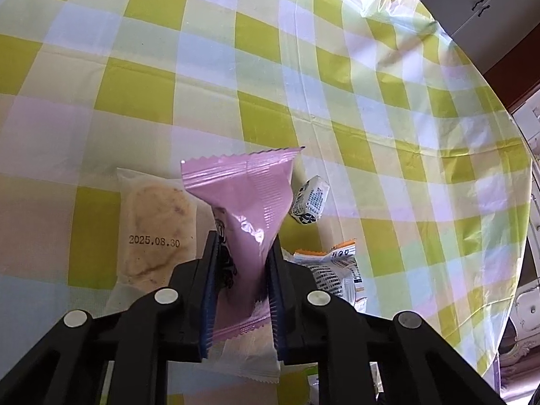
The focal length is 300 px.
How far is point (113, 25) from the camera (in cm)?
21.4
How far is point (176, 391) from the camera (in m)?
0.117
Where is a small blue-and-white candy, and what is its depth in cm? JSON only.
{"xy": [309, 201], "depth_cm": 20.1}
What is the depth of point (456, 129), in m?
0.389
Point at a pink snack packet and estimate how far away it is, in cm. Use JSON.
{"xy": [249, 198], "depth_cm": 10.4}
